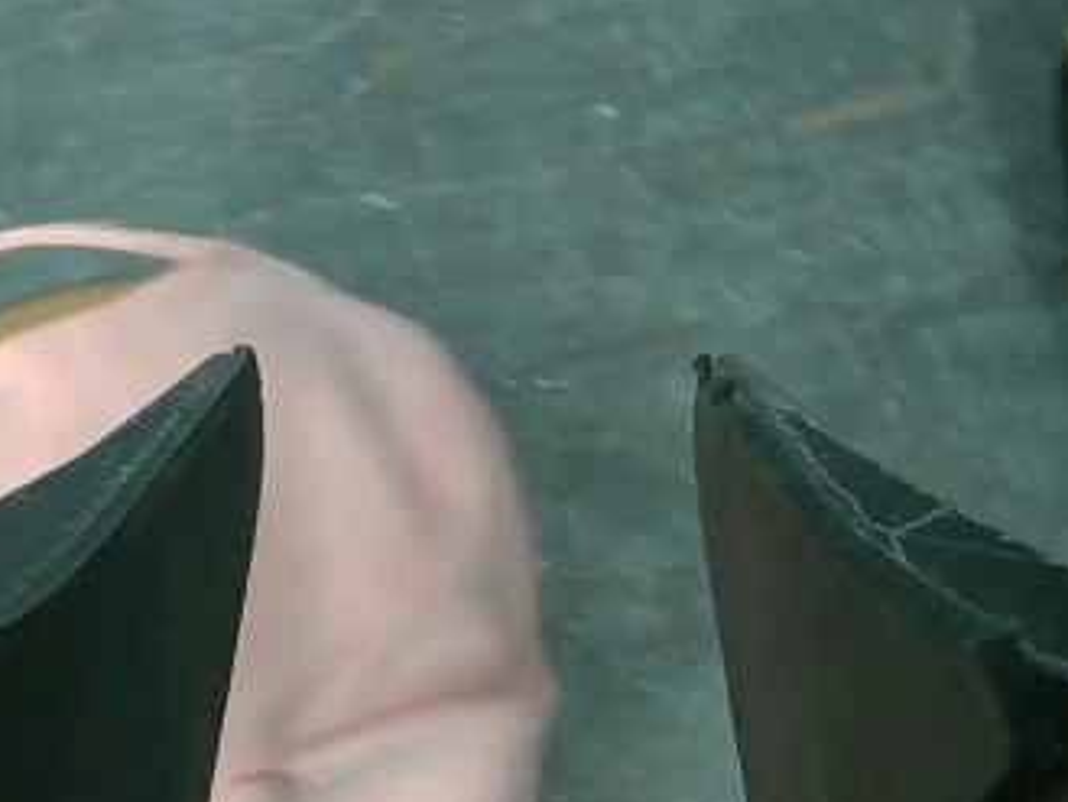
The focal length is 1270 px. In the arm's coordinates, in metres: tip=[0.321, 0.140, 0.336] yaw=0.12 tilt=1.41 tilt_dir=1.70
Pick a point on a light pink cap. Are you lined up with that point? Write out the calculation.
Light pink cap: at (394, 686)
Spot straight below the gripper: (506, 664)
Error right in the image ≈ -0.022 m
Error up in the image ≈ -0.008 m
Image right, in the arm's axes = (cos(yaw), sin(yaw)) = (cos(0.12), sin(0.12)) = (0.993, 0.120)
Image up, in the arm's axes = (-sin(yaw), cos(yaw)) = (-0.120, 0.993)
Move = error right · image right + error up · image up = -0.022 · (0.993, 0.120) + (-0.008) · (-0.120, 0.993) = (-0.021, -0.011) m
Goal = tip + move = (0.321, 0.140) + (-0.021, -0.011) = (0.300, 0.129) m
Distance to move = √((-0.021)² + (-0.011)²) = 0.024 m
Lined up (within 0.02 m)? 0.024 ≥ 0.02, so no
